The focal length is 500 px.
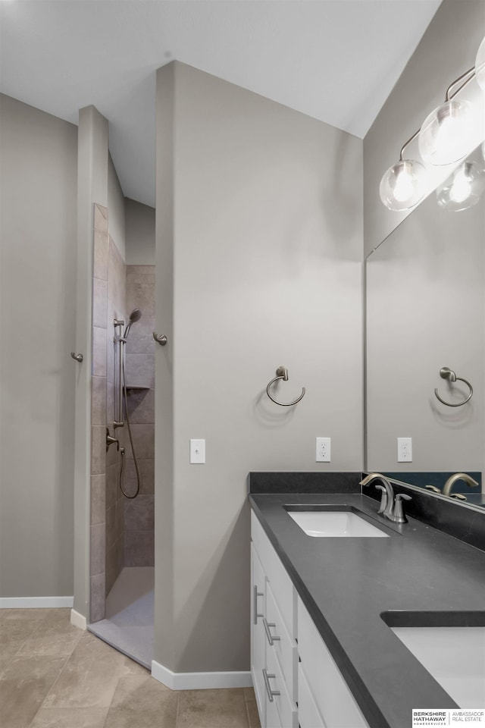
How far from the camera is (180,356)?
2.32m

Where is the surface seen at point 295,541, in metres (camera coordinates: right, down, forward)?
(0.16, 0.53, 1.50)

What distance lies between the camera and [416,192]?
184 cm

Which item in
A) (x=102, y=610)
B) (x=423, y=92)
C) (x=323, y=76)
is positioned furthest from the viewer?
(x=102, y=610)

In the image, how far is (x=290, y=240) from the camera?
243cm

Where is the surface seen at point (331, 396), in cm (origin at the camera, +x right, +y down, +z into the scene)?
(43, 15, 241)

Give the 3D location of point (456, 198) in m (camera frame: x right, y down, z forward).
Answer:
(0.66, -0.51, 1.56)

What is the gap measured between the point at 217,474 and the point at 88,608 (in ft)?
4.27

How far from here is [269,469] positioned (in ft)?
7.73

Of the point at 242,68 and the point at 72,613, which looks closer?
the point at 242,68

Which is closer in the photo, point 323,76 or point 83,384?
point 323,76

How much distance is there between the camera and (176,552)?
7.52ft

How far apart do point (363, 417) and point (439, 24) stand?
159 cm

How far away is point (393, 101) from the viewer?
2.17 m

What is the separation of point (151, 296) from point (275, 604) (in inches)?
117

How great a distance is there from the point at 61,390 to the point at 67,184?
1.36m

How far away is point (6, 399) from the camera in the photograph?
10.6 ft

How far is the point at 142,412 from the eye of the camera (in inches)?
157

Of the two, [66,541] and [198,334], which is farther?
[66,541]

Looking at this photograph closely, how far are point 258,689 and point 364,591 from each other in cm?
122

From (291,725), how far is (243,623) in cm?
106

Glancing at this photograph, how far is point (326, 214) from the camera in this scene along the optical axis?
2.46 meters

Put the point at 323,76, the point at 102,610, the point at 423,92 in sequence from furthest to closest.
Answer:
the point at 102,610
the point at 323,76
the point at 423,92
